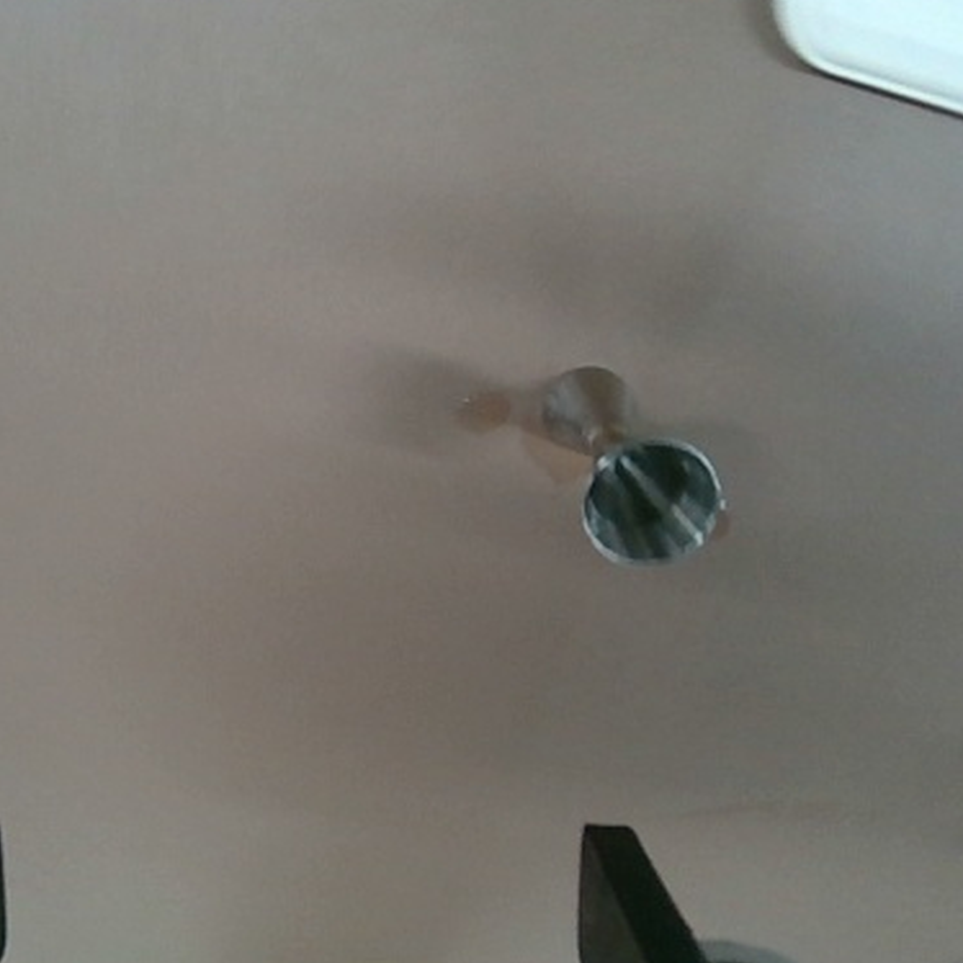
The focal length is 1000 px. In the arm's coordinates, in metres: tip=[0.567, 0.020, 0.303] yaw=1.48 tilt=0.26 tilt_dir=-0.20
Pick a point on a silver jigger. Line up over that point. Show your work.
Silver jigger: at (657, 503)
Spot straight below the gripper: (347, 414)
Error right in the image ~ 0.118 m
Error up in the image ~ -0.011 m
Image right, in the arm's axes = (cos(yaw), sin(yaw)) = (cos(1.48), sin(1.48)) = (0.091, 0.996)
Image up, in the arm's axes = (-sin(yaw), cos(yaw)) = (-0.996, 0.091)
Move = error right * image right + error up * image up = 0.118 * (0.091, 0.996) + (-0.011) * (-0.996, 0.091) = (0.022, 0.117) m
New position = tip + move = (0.567, 0.020) + (0.022, 0.117) = (0.589, 0.137) m
Length of the move = sqrt(0.022**2 + 0.117**2) = 0.119 m
Lined up to begin with (within 0.02 m)? 0.119 >= 0.02, so no
